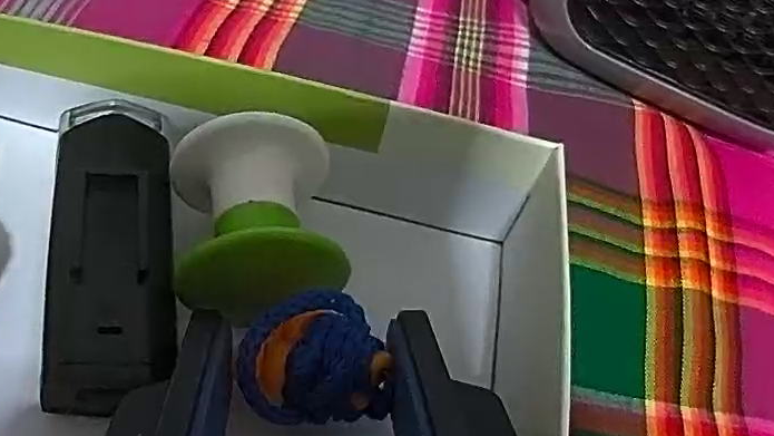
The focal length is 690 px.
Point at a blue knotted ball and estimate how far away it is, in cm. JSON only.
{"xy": [312, 358], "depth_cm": 11.0}
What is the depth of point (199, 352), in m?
0.10
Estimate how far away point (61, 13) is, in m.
0.20
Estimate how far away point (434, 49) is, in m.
0.21
